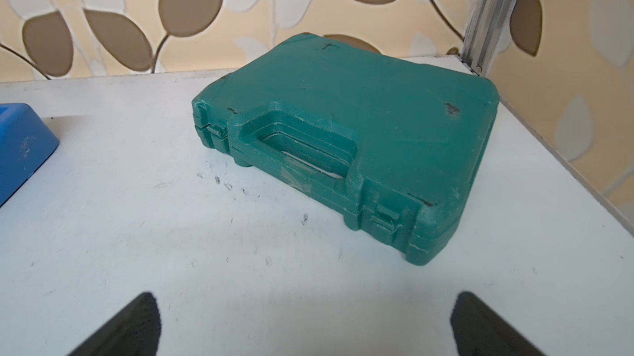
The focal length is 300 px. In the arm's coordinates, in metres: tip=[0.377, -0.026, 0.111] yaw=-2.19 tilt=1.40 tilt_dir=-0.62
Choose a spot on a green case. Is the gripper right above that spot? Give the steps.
Green case: at (369, 128)
Where the gripper would land: below the picture
Offset right in the picture ≈ 0.049 m
Offset up in the picture ≈ 0.150 m
Picture right, in the arm's axes = (cos(yaw), sin(yaw)) = (cos(-2.19), sin(-2.19)) = (-0.580, -0.814)
Picture up, in the arm's axes = (-sin(yaw), cos(yaw)) = (0.814, -0.580)
Move = offset right · picture right + offset up · picture up = 0.049 · (-0.580, -0.814) + 0.150 · (0.814, -0.580) = (0.094, -0.127) m
Target = tip + move = (0.377, -0.026) + (0.094, -0.127) = (0.471, -0.153) m
Length of the move = √(0.094² + (-0.127)²) = 0.158 m
Lined up (within 0.02 m)? 0.158 ≥ 0.02, so no
